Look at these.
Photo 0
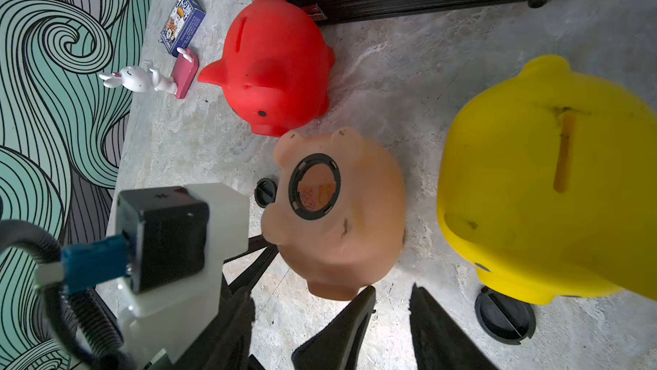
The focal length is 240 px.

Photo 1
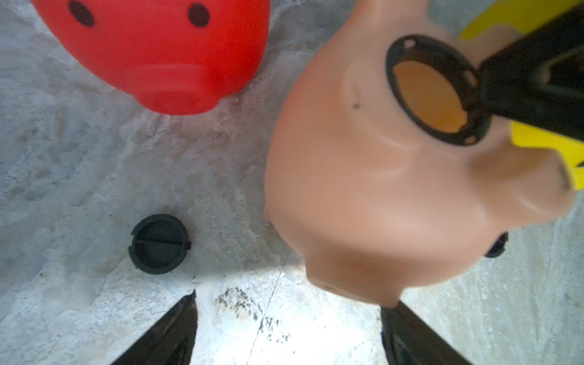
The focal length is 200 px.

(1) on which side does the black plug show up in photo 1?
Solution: left
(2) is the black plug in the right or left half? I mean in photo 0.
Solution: right
